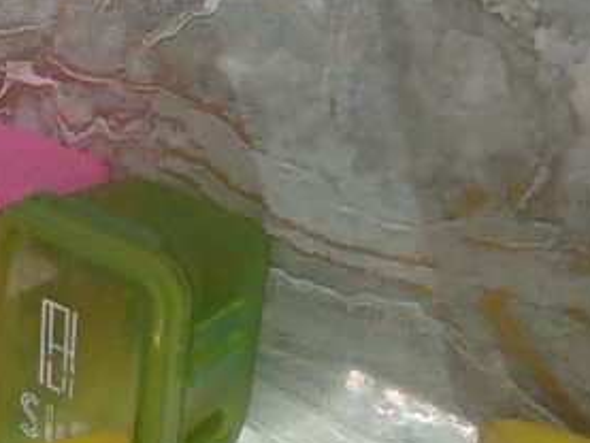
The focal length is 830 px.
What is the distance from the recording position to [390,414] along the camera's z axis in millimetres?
106

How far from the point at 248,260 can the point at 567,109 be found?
0.141 ft

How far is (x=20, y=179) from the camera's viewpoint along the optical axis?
111mm

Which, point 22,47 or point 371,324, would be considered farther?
point 22,47

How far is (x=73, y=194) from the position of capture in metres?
0.11

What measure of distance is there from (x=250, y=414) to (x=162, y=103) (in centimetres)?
4.5

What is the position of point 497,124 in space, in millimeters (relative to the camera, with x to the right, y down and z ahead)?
(22, -11, 89)

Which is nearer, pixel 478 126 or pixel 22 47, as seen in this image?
pixel 478 126

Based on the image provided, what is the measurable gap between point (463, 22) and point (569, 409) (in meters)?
0.04

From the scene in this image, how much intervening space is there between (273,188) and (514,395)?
38 mm

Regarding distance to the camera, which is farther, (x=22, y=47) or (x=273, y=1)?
(x=22, y=47)

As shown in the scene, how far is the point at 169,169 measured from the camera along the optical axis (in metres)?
0.12

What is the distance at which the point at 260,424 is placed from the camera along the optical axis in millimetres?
118

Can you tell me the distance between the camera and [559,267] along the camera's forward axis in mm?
89

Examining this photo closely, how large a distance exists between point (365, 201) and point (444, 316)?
0.02 meters

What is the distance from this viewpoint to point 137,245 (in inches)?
3.78

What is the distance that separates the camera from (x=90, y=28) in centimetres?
11.7

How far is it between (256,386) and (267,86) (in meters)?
0.04

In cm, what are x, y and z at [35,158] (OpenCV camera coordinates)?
(-3.7, -0.9, 11.8)

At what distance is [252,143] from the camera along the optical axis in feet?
0.35

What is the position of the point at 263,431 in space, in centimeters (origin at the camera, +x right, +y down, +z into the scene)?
(-0.4, 2.9, 11.8)
